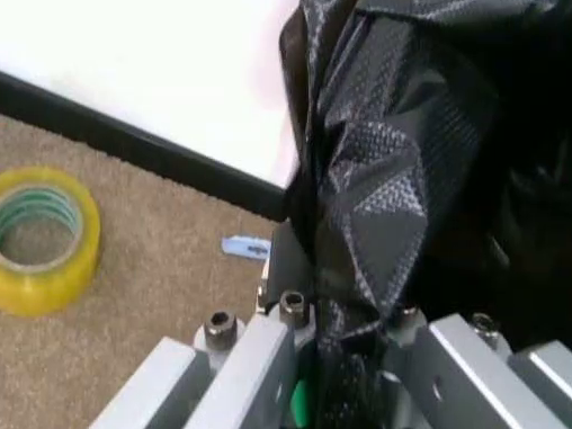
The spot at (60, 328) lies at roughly 15.8 inches from the camera.
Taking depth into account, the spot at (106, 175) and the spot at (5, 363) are 8.1 inches apart.
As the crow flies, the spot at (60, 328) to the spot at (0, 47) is 10.0 inches.
